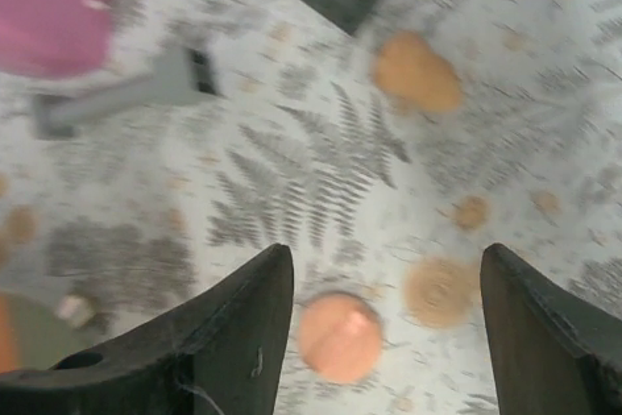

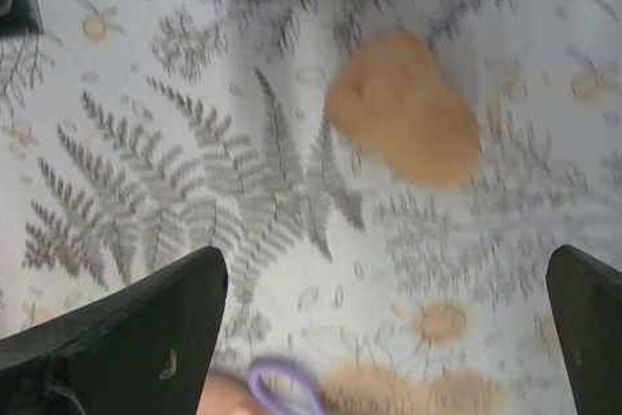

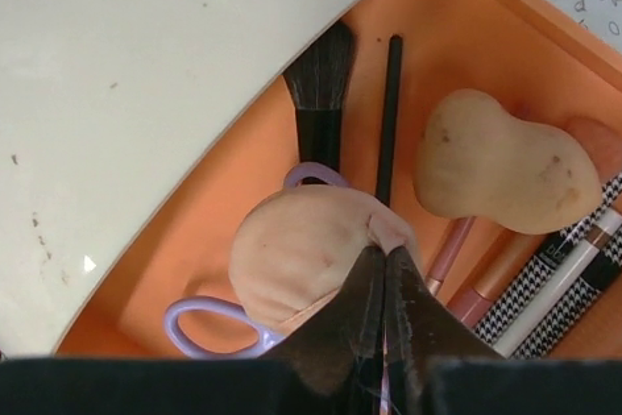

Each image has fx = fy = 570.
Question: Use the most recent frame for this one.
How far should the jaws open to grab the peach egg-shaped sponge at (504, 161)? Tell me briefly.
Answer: Looks like 3.1 cm.

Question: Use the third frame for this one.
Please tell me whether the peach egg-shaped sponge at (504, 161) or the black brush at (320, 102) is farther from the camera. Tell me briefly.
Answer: I think the black brush.

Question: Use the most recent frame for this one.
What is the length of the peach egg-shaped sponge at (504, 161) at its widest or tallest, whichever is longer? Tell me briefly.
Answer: Maybe 5.4 cm.

